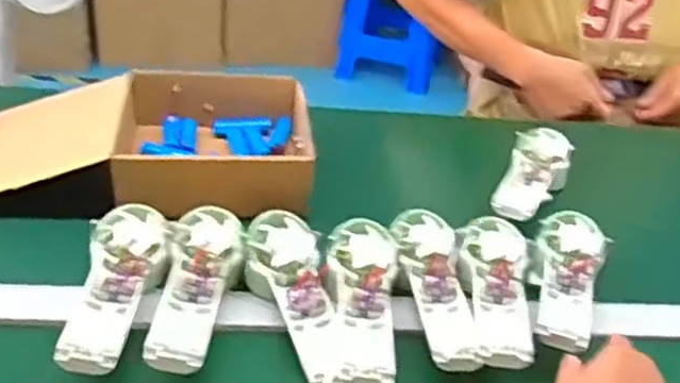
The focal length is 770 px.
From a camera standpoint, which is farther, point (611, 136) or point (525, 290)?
point (611, 136)

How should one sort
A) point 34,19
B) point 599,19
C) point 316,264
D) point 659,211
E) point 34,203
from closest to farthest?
point 316,264, point 34,203, point 659,211, point 599,19, point 34,19

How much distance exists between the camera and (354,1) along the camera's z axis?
2567mm

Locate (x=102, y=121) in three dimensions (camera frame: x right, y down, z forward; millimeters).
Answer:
(-254, -74, 827)

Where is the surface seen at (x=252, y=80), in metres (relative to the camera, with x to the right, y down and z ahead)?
(-0.106, -0.135, 0.938)

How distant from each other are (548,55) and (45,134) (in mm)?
679

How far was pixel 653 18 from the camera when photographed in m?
1.106

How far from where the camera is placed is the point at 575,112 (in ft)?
3.572

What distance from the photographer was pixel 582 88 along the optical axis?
3.542 ft

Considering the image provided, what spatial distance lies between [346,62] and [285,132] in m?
1.756

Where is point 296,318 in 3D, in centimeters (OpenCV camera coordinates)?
(-3.6, 10.5, 63.3)

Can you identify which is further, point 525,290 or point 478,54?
point 478,54

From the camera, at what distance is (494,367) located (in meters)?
0.597

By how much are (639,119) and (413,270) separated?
23.73 inches

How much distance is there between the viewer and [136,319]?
60.0cm

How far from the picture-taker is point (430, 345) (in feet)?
1.993

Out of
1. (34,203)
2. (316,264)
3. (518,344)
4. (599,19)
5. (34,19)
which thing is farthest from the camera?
(34,19)

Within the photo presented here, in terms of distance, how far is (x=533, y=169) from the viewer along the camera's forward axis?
2.774 ft

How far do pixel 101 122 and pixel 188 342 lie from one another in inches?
13.42

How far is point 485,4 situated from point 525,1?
0.215ft

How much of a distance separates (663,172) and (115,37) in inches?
79.57

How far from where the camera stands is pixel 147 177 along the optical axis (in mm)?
745

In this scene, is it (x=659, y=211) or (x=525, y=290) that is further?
(x=659, y=211)
